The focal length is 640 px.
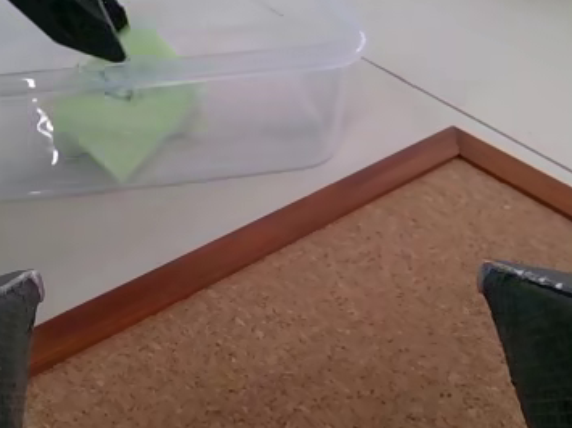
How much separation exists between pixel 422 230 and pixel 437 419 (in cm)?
9.1

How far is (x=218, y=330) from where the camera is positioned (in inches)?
8.47

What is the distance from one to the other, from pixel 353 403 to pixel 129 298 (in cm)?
8.7

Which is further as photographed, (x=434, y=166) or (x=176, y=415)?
(x=434, y=166)

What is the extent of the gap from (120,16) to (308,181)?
0.111m

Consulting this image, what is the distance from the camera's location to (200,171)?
0.296 metres

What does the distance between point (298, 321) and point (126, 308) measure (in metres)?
0.061

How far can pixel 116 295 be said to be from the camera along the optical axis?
224mm

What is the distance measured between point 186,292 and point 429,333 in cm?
8.6

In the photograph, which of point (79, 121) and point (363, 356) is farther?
point (79, 121)

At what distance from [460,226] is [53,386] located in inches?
6.59

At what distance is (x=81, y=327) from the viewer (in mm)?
211

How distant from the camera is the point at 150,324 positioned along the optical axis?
0.217 meters

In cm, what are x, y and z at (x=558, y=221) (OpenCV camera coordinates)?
(10.8, 0.4, 27.3)

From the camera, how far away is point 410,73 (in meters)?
0.392

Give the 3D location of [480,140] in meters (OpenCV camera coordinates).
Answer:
(0.090, -0.034, 0.317)

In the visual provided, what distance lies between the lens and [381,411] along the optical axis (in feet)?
0.628

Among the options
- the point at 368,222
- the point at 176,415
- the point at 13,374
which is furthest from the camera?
the point at 368,222

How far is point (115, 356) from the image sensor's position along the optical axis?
8.04 inches

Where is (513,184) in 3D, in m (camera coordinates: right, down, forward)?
(0.097, -0.012, 0.292)

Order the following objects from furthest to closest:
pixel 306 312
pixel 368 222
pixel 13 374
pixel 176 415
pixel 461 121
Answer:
pixel 461 121 > pixel 368 222 > pixel 306 312 > pixel 176 415 > pixel 13 374

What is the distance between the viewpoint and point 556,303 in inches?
3.35
